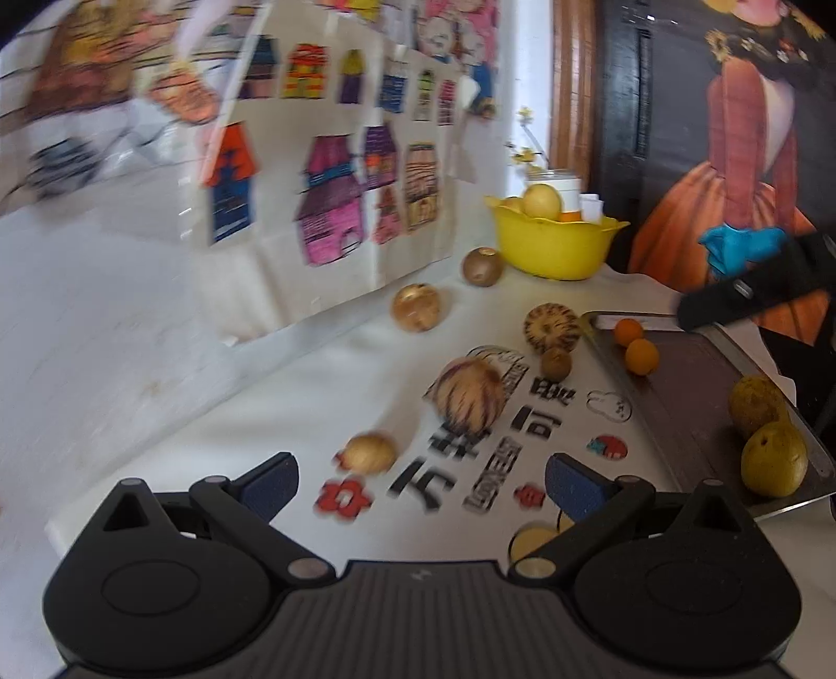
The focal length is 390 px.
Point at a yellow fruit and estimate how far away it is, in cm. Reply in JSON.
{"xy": [541, 199], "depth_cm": 44.2}
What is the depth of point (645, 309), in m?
0.470
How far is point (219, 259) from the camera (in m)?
0.230
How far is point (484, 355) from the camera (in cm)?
34.7
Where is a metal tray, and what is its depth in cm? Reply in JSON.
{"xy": [680, 404], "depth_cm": 28.6}
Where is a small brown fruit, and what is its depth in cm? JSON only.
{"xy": [416, 305], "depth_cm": 36.0}
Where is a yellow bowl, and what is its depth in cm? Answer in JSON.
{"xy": [561, 250], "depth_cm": 48.4}
